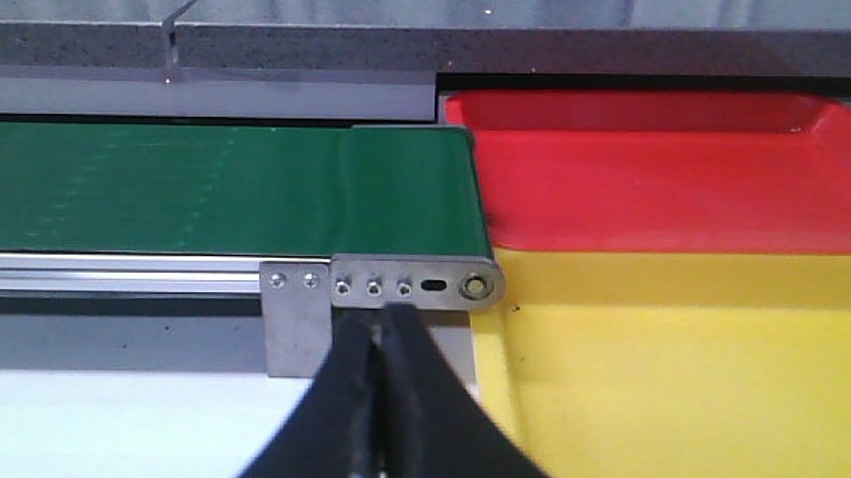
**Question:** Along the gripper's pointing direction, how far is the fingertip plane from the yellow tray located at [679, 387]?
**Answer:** 7.9in

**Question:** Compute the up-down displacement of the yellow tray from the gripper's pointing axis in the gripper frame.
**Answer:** down: 6.1in

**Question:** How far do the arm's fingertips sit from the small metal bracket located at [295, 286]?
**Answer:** 9.2in

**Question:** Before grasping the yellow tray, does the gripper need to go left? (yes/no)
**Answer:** no

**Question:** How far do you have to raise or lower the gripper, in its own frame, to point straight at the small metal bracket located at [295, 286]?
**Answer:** down: 4.1in

